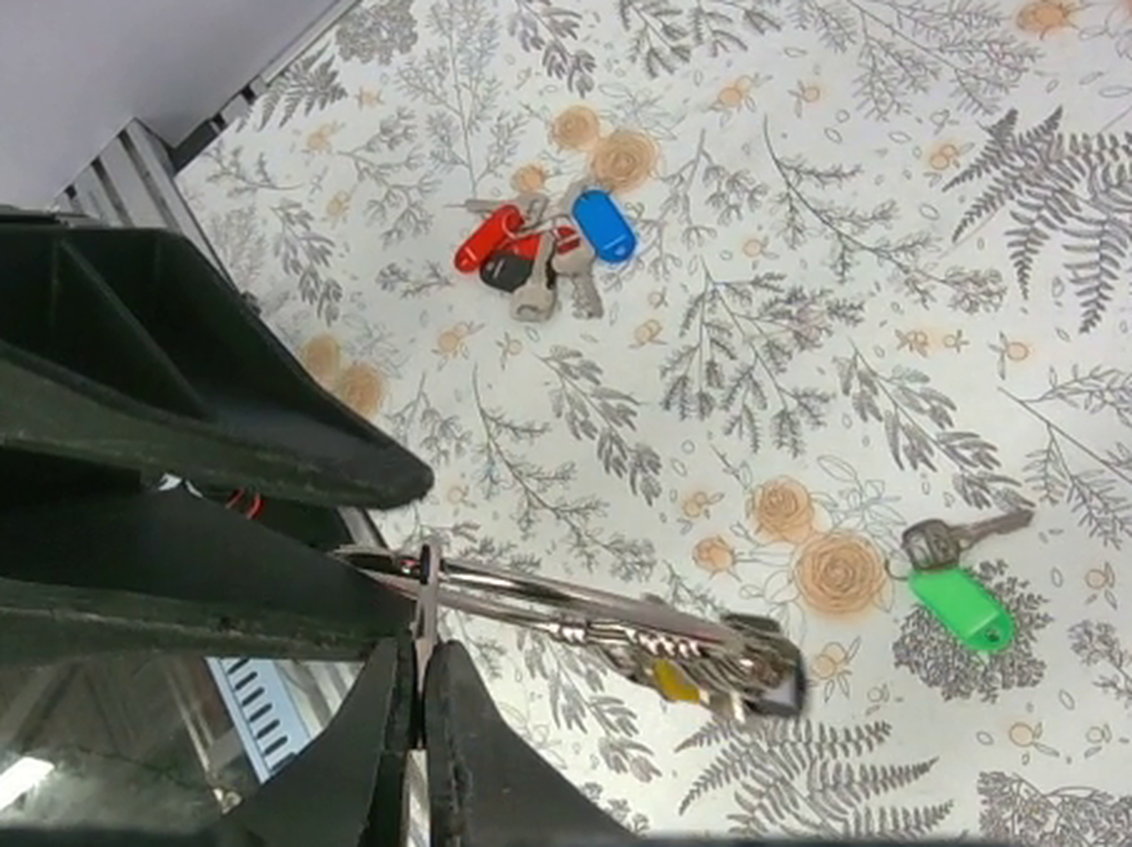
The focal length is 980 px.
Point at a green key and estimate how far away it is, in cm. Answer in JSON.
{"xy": [955, 595], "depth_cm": 42.2}
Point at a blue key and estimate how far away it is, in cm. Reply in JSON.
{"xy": [600, 218], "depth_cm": 53.8}
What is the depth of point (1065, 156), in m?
0.448
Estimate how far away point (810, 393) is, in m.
0.473
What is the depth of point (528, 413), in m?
0.537
